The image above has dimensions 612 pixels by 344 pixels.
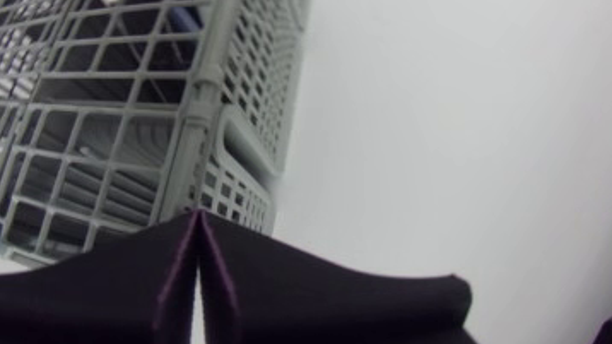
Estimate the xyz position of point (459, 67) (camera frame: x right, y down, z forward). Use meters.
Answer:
(0.097, -0.059, 0.222)

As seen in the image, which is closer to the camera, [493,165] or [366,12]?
[493,165]

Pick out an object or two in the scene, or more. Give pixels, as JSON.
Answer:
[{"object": "basket", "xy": [117, 86]}]

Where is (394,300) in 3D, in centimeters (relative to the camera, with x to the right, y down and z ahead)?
(1.3, 1.7, 5.0)

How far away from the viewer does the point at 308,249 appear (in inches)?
8.15

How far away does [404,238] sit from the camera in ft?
0.656

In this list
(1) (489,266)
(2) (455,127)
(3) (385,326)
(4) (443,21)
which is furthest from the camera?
(4) (443,21)

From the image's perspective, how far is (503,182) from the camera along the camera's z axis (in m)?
0.199

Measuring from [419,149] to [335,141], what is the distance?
0.159 feet

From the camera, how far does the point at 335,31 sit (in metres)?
0.244

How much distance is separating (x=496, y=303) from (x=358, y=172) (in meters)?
0.108

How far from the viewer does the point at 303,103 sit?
0.232m

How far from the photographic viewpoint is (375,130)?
22.0cm

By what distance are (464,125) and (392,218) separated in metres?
0.067

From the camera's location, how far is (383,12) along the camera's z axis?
24.2 cm

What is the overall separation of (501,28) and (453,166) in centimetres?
10.2

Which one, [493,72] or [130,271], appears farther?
[493,72]

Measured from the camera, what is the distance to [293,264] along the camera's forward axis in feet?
0.234
